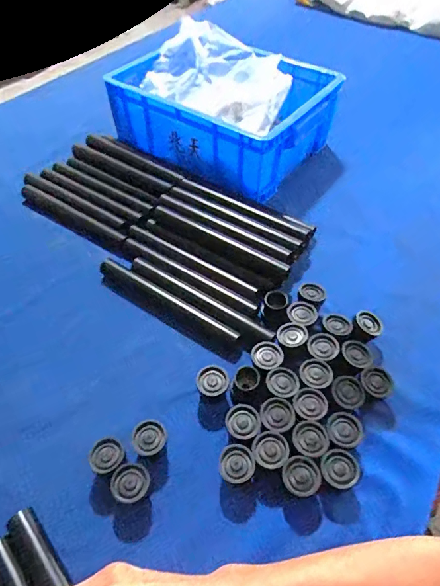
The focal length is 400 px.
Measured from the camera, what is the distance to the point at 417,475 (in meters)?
0.410

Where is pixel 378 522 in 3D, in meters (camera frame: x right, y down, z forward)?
(0.151, 0.219, 0.384)

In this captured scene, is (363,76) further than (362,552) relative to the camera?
Yes

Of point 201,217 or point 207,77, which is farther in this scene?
point 207,77

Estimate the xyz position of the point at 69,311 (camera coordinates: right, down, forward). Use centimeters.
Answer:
(-19.8, 2.5, 52.9)

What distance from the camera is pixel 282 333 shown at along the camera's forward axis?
47.4 centimetres

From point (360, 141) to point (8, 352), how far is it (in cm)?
132.7

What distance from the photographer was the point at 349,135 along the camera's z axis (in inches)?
56.78

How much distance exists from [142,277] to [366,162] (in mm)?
1155

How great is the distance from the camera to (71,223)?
2.061 ft

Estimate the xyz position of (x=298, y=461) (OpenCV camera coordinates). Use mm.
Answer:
(76, 163, 387)

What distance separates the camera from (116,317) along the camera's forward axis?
1.727ft

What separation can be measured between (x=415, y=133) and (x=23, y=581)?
138.1 cm

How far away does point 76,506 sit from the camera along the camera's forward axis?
15.47 inches

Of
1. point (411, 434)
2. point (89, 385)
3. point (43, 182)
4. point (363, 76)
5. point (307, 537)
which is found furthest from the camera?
point (363, 76)

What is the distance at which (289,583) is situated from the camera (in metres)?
0.298

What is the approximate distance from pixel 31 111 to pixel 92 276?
484mm

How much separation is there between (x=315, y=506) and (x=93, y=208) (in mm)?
514

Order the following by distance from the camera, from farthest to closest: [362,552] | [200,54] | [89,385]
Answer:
1. [200,54]
2. [89,385]
3. [362,552]

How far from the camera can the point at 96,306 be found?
535 mm

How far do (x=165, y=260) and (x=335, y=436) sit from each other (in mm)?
319

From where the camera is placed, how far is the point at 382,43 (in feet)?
3.770

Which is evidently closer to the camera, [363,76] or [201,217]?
[201,217]
